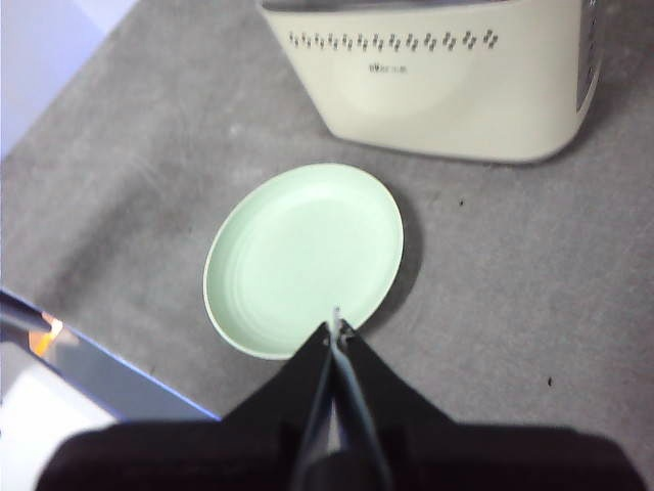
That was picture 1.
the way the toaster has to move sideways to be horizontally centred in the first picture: left.
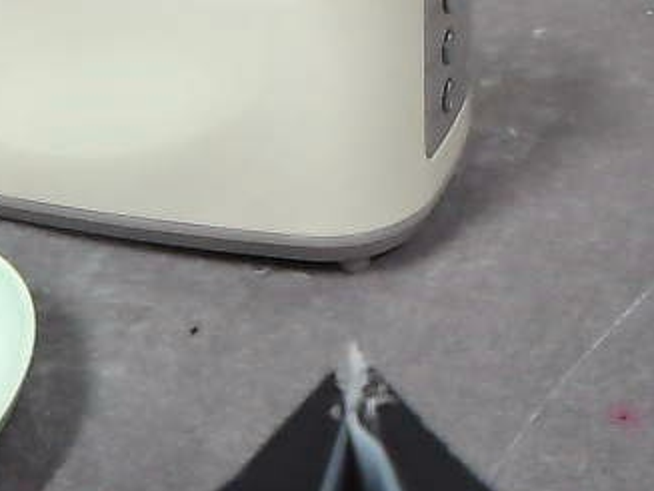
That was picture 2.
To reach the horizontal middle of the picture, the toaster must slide right.
